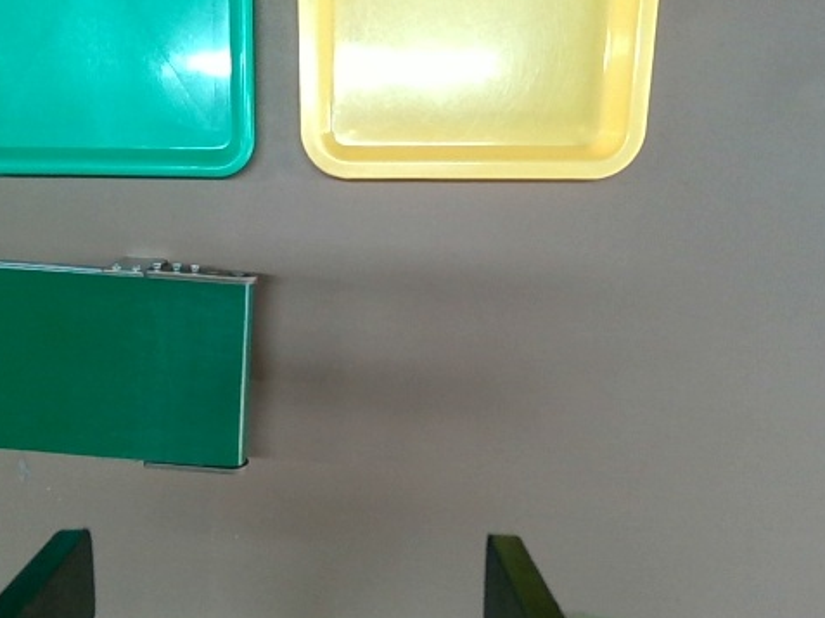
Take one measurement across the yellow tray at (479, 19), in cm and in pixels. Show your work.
True size ≈ 26.4 cm
Edge pixels: (301, 34), (652, 34)
Size in the image = 652 - 301 = 351 px
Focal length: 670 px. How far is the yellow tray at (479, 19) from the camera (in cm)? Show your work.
Distance = focal length × true size / size in the image = 670 × 26.4 / 351 = 50.4 cm
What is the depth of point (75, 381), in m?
0.520
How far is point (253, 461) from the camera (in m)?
0.604
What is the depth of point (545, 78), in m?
0.527
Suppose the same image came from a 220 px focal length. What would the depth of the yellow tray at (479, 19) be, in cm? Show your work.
Distance = focal length × true size / size in the image = 220 × 26.4 / 351 = 16.5 cm
